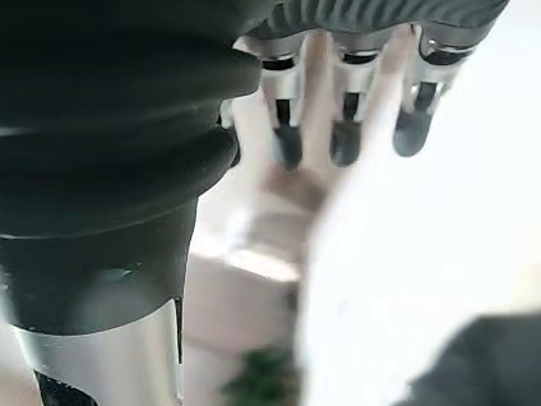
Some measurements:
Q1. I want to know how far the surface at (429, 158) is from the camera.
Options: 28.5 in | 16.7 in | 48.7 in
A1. 28.5 in

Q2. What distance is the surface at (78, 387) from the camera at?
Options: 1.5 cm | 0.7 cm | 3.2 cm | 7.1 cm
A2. 7.1 cm

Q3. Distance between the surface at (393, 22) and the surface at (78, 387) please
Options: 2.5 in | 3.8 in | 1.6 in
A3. 3.8 in

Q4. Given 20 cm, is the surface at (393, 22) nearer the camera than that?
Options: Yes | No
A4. Yes

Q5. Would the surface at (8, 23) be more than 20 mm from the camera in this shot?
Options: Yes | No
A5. Yes

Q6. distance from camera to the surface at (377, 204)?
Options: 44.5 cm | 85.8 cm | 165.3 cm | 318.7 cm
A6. 85.8 cm

